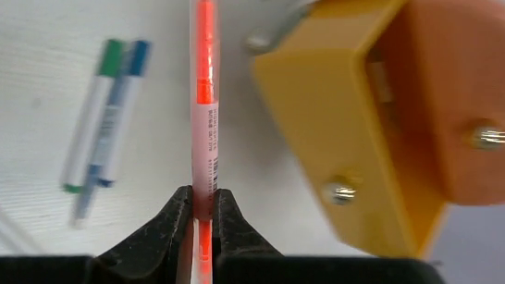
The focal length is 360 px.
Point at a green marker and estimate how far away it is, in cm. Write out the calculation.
Pixel: (94, 104)
Edges: (68, 192), (116, 41)
Span in pixels = sqrt((116 - 68)^2 + (192 - 41)^2) = 158 px
Actual span ≈ 12.4 cm
Depth = focal length * actual span / span in pixels = 360 * 12.4 / 158 = 28.3 cm
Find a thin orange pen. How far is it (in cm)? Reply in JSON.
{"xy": [203, 146], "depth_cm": 13.1}
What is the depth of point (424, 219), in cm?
33.6
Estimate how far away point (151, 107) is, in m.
0.32
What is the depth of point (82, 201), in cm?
29.3
